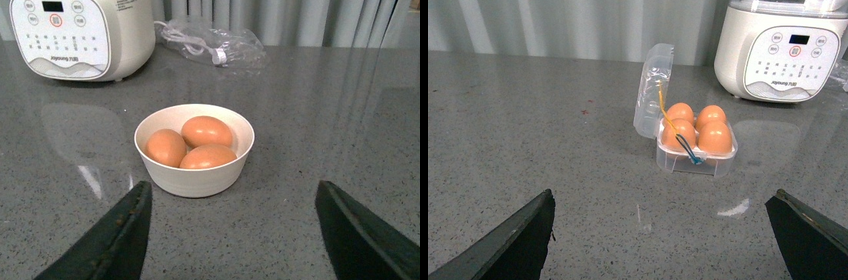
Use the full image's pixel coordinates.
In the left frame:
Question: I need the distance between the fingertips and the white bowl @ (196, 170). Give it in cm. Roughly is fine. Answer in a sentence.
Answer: The distance separating the white bowl @ (196, 170) from the fingertips is 16 cm.

